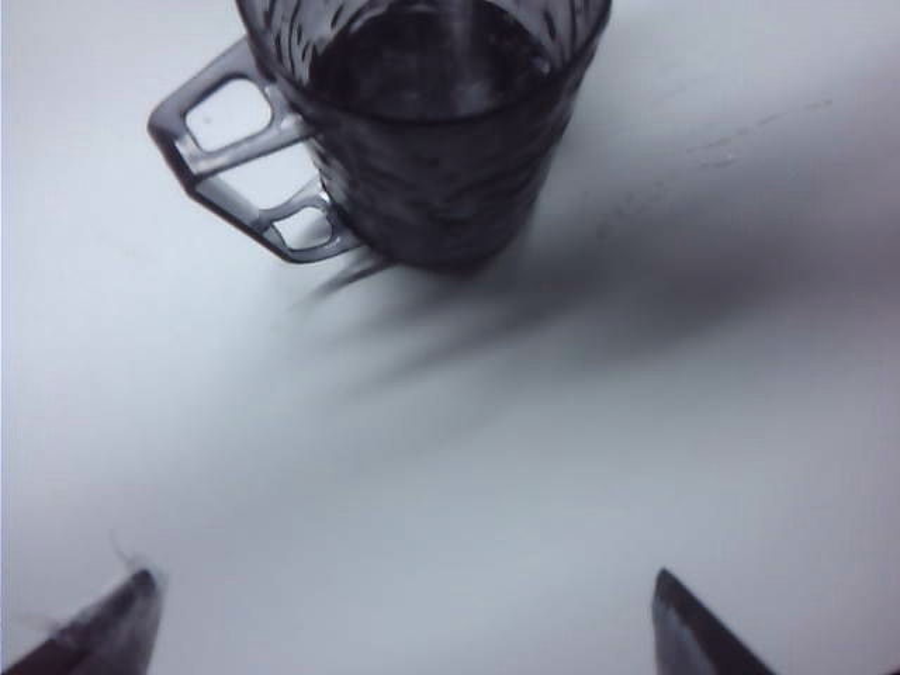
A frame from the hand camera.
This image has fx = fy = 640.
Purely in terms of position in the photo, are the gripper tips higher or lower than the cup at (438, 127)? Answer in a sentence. The gripper tips are lower in the photo.
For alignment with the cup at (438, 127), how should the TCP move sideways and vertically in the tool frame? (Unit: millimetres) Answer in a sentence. To line the gripper up with the cup at (438, 127), it should move 4 millimeters to the right and 56 millimeters up.
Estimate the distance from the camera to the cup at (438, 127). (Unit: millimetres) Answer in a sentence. Measured from the camera, the cup at (438, 127) is 119 millimeters away.
